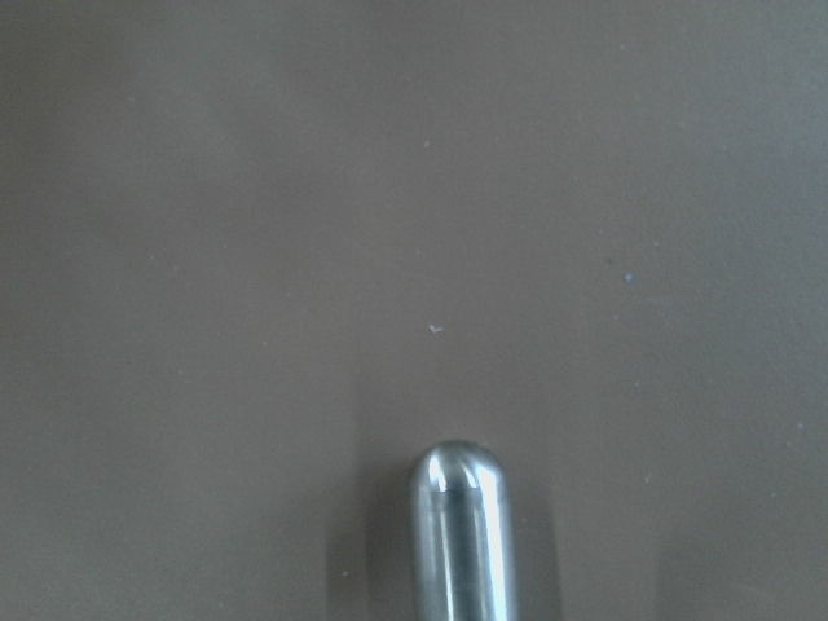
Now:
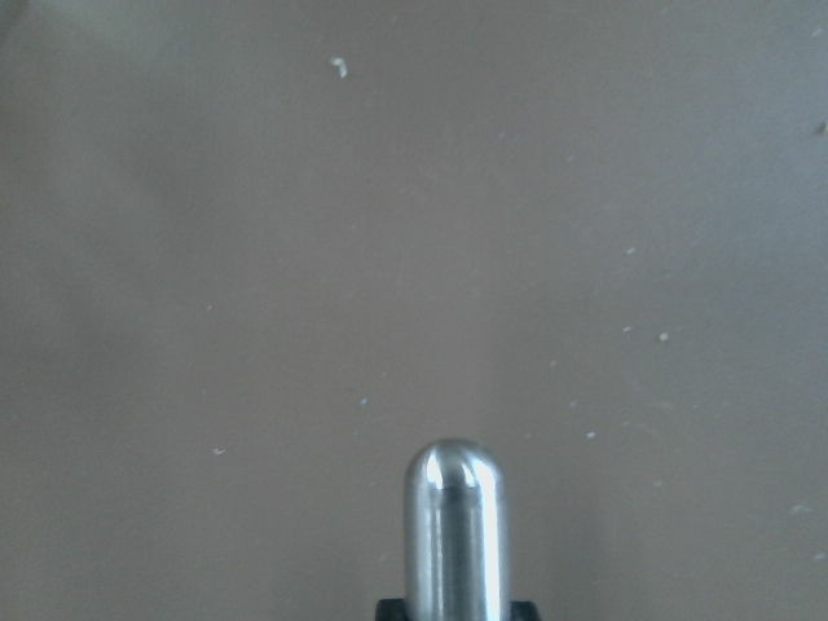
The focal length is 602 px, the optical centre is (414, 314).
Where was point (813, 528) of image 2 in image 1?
out of view
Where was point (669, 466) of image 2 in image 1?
out of view
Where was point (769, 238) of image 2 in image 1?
out of view
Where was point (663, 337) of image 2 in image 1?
out of view
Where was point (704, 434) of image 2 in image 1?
out of view
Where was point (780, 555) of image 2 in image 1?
out of view
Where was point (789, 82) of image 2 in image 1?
out of view
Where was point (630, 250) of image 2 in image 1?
out of view
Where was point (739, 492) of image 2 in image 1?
out of view
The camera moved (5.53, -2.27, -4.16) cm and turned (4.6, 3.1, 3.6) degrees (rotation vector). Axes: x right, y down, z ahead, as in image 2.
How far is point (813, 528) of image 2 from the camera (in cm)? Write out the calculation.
Same point in image 1: out of view, so can't triangulate
Estimated depth ≈ 19.7 cm
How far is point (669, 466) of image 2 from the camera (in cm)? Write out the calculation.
Same point in image 1: out of view, so can't triangulate
Estimated depth ≈ 19.9 cm
